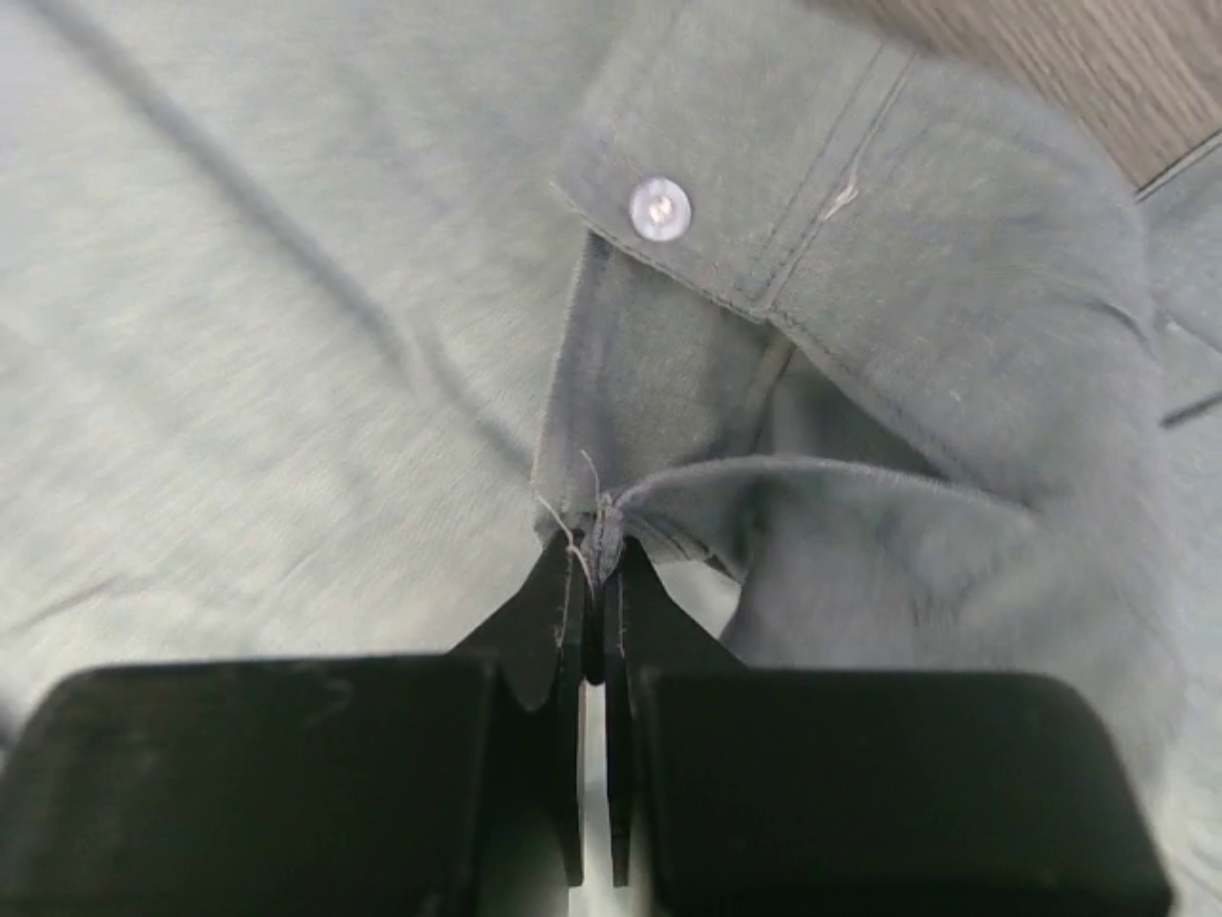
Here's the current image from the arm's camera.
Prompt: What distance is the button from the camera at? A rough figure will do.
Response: Its depth is about 15 cm.

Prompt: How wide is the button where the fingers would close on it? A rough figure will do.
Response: It measures about 1 cm.

